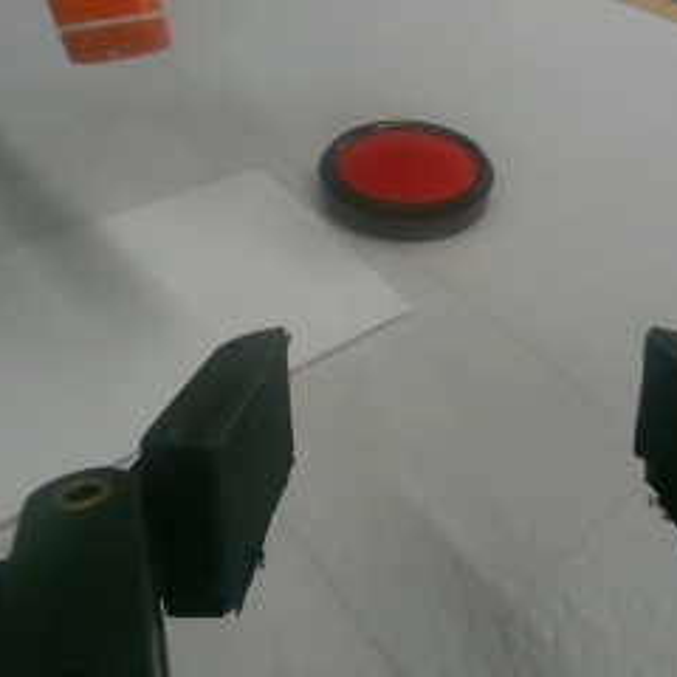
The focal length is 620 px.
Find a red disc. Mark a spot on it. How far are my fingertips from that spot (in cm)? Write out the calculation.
Where the fingertips would meet: at (459, 373), depth ≈ 11.2 cm
Red disc: at (404, 165), depth ≈ 24.3 cm
Forward = object depth − fingertip depth = 24.3 − 11.2 = 13.1 cm
Right of the fingertips ≈ -1.1 cm
Down from the fingertips ≈ -7.5 cm
Straight-line distance = √(forward² + right² + down²) = √(13.1² + (-1.1)² + (-7.5)²) = 15.1 cm
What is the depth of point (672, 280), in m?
0.221
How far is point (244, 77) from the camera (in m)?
0.314
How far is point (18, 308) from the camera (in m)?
0.196
